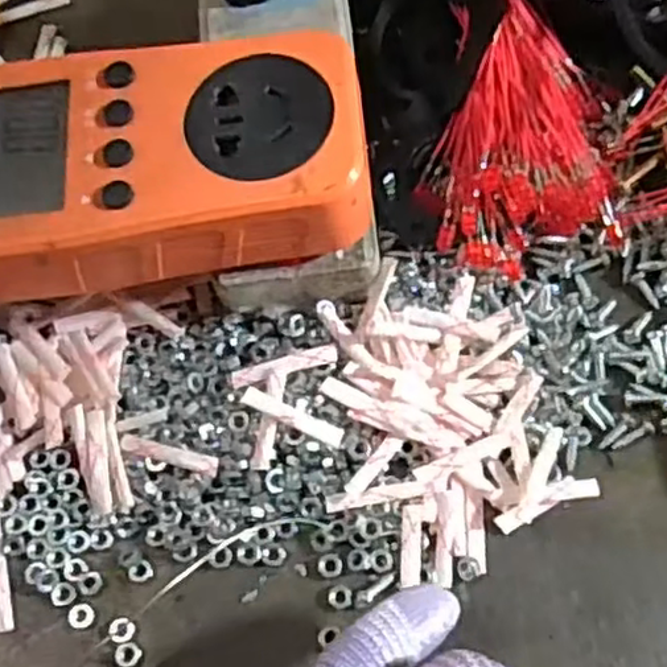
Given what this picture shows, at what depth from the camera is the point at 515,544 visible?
0.251 metres

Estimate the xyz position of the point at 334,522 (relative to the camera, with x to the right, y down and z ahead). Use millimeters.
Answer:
(0, 58, 254)

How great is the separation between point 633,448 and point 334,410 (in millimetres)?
97

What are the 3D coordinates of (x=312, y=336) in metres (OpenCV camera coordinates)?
(-0.007, 0.001, 0.265)

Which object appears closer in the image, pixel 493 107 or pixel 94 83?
pixel 94 83

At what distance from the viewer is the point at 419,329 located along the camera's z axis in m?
0.264

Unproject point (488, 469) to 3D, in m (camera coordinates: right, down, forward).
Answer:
(0.049, 0.043, 0.260)

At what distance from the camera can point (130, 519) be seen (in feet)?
0.837

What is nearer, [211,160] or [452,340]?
[211,160]

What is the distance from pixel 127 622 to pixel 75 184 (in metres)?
0.128

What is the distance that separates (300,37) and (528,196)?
91mm

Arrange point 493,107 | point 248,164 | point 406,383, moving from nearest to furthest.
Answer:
1. point 248,164
2. point 406,383
3. point 493,107

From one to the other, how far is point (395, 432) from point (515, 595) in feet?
0.197

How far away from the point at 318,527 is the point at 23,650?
3.72 inches

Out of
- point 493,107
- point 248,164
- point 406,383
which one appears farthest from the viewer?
point 493,107

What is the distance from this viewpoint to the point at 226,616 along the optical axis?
0.807 feet

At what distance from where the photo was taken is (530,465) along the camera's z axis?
0.256 meters

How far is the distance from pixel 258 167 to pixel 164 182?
0.026 metres

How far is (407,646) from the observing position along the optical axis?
0.205 m

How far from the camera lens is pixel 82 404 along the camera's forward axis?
263 millimetres

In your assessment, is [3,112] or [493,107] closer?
[3,112]

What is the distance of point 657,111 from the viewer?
286 mm

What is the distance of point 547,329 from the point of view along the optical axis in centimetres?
27.4
